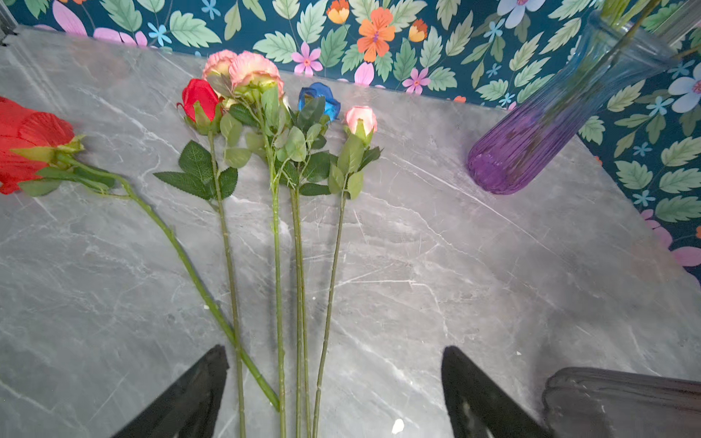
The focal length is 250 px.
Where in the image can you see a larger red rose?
(26, 144)

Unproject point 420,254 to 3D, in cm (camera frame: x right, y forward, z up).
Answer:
(11.3, 33.2, -4.2)

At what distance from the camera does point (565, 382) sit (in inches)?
9.86

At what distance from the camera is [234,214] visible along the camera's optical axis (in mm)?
299

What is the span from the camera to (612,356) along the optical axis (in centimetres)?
32.3

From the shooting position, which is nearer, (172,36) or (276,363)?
(276,363)

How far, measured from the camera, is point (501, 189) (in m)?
0.419

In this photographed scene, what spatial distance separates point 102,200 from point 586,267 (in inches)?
26.79

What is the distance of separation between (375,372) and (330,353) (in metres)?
0.049

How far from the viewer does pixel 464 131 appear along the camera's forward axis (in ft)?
1.659

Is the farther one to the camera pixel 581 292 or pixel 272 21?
pixel 272 21

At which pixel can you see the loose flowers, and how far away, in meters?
(273,113), 0.326 meters

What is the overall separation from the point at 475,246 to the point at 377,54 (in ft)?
1.287

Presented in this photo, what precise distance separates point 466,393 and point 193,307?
9.66 inches

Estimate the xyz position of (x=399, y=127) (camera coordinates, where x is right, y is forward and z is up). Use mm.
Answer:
(119, 460, 166)

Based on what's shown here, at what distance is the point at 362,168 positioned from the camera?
368mm

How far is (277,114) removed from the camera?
0.327 m

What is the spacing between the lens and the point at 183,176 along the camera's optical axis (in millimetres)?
271

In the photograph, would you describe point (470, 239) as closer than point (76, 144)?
No
